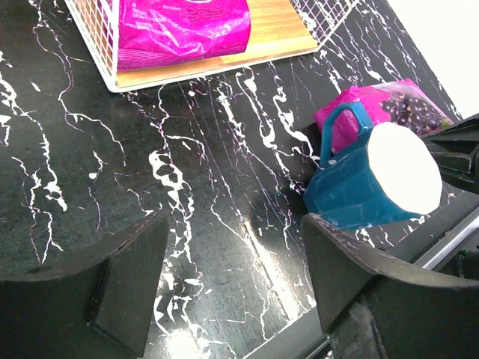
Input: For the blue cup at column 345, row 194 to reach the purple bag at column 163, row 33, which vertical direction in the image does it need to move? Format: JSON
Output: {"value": "up"}
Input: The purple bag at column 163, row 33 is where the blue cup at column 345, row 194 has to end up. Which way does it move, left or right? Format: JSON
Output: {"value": "left"}
